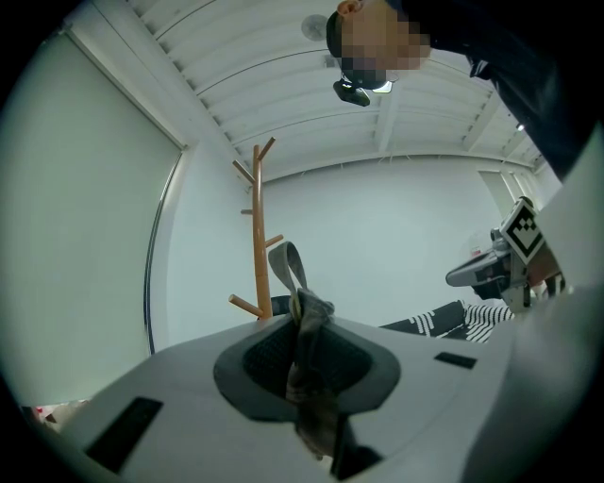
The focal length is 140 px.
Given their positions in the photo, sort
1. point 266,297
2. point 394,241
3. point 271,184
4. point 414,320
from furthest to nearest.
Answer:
point 271,184, point 394,241, point 414,320, point 266,297

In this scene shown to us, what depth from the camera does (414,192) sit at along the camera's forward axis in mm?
1620

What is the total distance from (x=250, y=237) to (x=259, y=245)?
1.679 metres

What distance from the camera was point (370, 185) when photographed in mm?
1781

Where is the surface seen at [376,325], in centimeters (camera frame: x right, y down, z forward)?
(80.1, 88.9, 129.5)

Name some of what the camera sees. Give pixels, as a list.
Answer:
- strap (277, 262)

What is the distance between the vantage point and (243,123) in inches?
51.82

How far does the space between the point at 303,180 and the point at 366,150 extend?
3.377ft

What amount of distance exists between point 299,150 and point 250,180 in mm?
1783

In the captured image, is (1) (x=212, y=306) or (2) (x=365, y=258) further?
(2) (x=365, y=258)

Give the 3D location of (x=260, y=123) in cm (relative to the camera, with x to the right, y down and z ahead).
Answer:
(-48.7, -142.3, 135.6)

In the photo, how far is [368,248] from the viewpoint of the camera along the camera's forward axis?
1558 millimetres

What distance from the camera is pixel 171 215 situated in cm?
81.7

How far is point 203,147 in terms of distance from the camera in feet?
3.734

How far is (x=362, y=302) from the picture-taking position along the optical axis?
140.3cm

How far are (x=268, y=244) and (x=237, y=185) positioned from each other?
1.787m

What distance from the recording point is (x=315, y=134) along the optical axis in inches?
62.29
